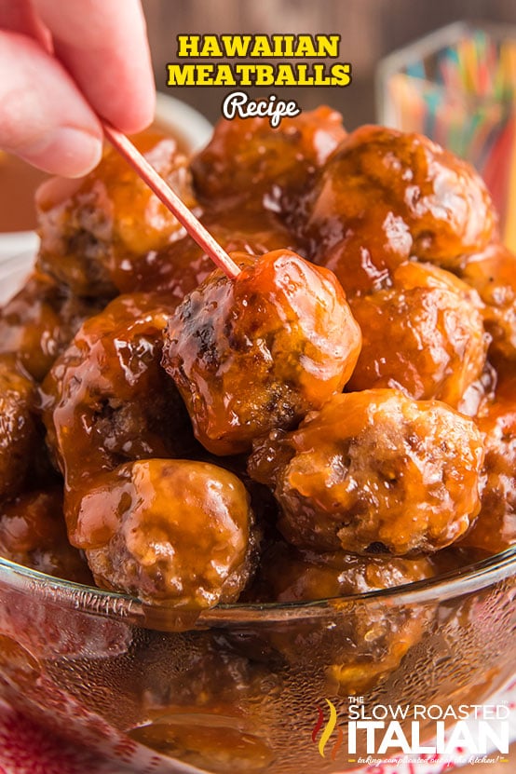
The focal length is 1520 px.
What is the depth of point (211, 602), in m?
0.261
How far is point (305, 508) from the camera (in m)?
0.263
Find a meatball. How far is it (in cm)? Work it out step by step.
Location: (375, 475)
Edges: (254, 477), (480, 469)
Size in pixels = sqrt((480 - 254)**2 + (477 - 469)**2) = 226 px
Real size ~ 3.9 cm
Depth = focal length * real size / size in pixels = 1520 * 3.9 / 226 = 26.2 cm
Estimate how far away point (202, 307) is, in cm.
27.0
